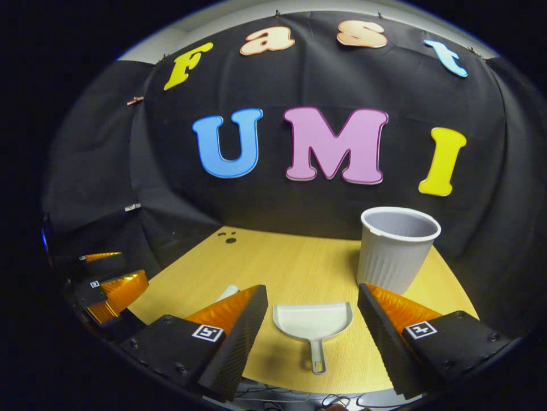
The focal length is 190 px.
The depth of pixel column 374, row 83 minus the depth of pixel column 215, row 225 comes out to -591 millimetres.
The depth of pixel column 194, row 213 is 983 millimetres.
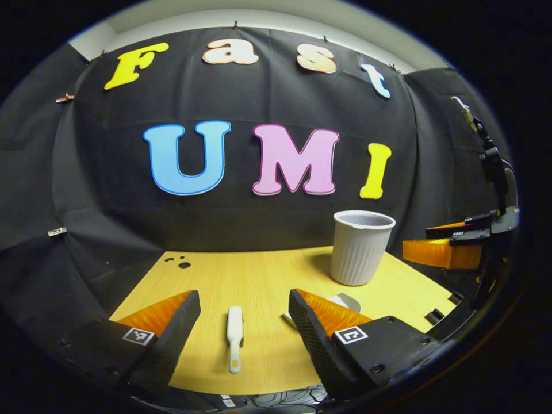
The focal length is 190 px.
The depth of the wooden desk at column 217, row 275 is 524 millimetres.
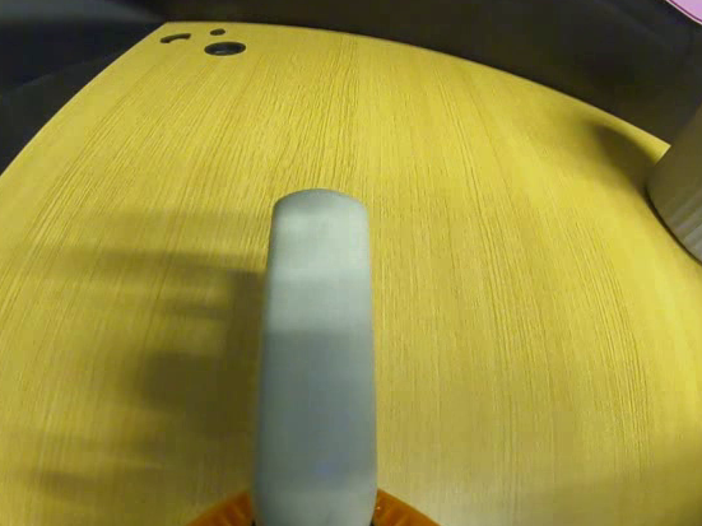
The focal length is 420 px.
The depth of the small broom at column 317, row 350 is 117 millimetres.
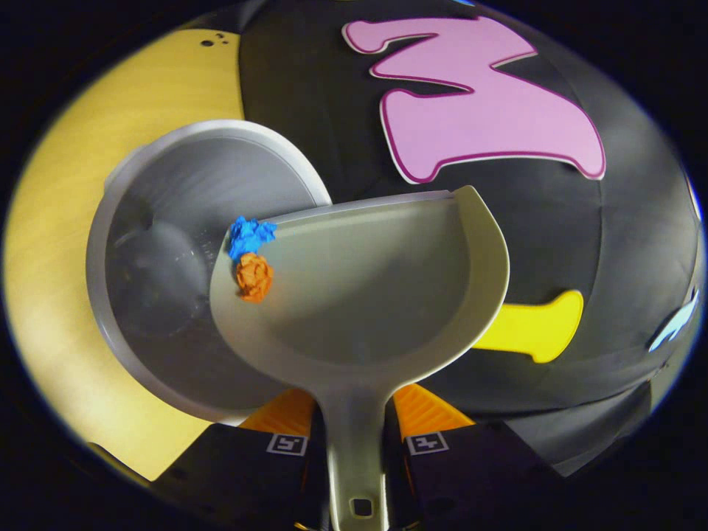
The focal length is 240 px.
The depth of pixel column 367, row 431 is 81 millimetres.
